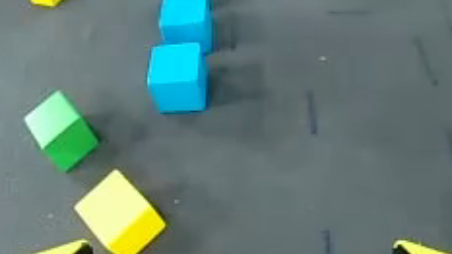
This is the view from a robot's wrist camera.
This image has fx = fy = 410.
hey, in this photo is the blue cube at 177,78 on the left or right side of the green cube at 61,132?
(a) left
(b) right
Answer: (b)
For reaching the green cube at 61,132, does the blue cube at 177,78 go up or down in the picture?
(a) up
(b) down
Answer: (b)
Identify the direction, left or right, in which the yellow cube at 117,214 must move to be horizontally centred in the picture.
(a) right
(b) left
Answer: (a)
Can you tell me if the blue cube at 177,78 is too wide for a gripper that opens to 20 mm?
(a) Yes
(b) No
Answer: (a)
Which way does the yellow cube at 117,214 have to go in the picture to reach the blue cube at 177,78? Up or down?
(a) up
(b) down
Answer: (a)
